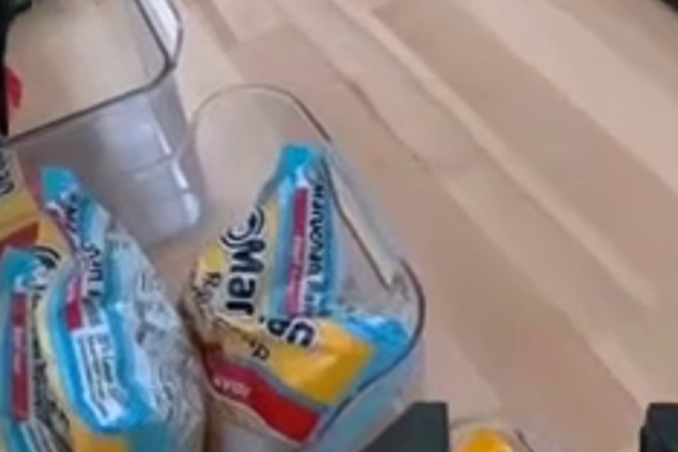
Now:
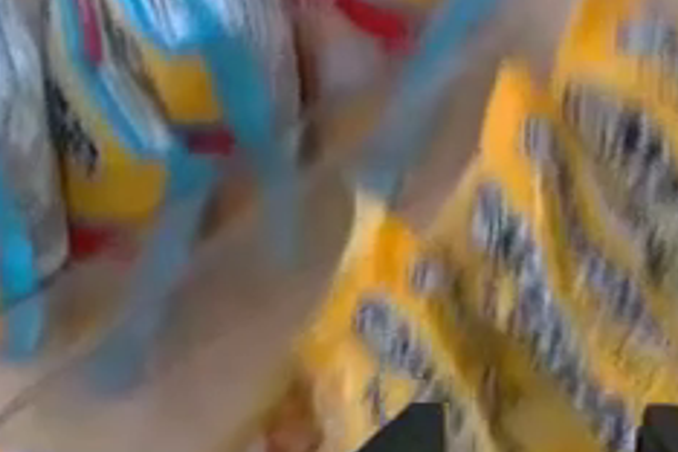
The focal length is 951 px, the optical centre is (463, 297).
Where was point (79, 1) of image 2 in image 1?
[14, 360]
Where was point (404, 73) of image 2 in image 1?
out of view
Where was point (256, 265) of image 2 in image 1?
out of view
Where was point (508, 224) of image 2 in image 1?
out of view
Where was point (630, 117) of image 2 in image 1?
out of view
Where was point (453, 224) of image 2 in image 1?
out of view
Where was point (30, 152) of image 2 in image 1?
out of view
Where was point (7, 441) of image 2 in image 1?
out of view
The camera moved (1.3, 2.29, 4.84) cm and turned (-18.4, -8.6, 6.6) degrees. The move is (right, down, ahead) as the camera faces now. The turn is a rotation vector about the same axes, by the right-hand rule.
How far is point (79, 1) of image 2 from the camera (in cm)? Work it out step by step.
Same point in image 1: (14, 360)
Lens distortion: small
Corrected for the turn = (14, 360) rotated by (18.4, 8.6, -6.6) degrees = (163, 97)
Shift in y = 97 - 1 = 96 px
Pixels from centre = 97 - 297 = -200 px
Depth = (focal length * move down - pixels from centre * move ahead) / shift = (951 * 2.29 - (-200) * 4.84) / 96 = (2177.79 - (-968)) / 96 = 3145.79 / 96 = 32.8 cm
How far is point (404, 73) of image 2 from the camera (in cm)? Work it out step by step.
Same point in image 1: out of view, so can't triangulate
Depth by eye: about 32.5 cm
